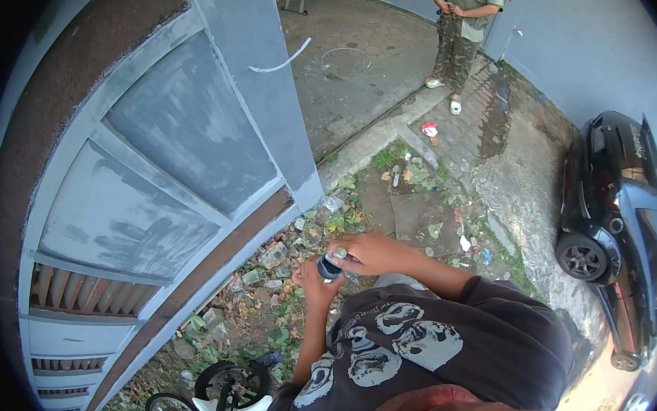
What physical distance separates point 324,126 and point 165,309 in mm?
1754

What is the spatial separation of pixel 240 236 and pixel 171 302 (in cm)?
62.9

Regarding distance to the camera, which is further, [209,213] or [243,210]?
[243,210]

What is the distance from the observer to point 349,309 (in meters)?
0.576

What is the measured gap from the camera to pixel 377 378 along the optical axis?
221 mm

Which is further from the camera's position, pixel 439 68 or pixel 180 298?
pixel 439 68

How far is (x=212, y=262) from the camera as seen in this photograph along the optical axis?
1177 millimetres

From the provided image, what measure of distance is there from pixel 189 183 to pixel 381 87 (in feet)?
6.011

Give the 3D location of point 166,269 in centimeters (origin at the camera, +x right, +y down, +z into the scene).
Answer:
(-76.3, 29.2, 87.6)

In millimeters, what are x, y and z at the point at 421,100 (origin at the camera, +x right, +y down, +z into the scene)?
(821, -950, 1841)

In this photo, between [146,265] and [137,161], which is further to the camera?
[146,265]

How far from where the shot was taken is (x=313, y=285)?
0.531m

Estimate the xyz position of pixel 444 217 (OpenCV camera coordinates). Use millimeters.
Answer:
(871, 84, 1617)

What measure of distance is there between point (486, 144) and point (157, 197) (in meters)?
2.326

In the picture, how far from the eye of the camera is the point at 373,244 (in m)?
0.399

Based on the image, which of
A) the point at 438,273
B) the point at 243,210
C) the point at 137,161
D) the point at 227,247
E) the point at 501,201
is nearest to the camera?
the point at 438,273

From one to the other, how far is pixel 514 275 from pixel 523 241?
11.78 inches

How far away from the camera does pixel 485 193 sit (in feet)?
5.212

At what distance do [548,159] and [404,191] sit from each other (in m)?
1.858

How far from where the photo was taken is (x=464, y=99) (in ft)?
6.112

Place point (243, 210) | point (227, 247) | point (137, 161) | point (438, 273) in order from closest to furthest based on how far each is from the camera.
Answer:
point (438, 273) < point (137, 161) < point (243, 210) < point (227, 247)

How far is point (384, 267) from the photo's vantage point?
0.390 m

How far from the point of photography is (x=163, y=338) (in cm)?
121.0
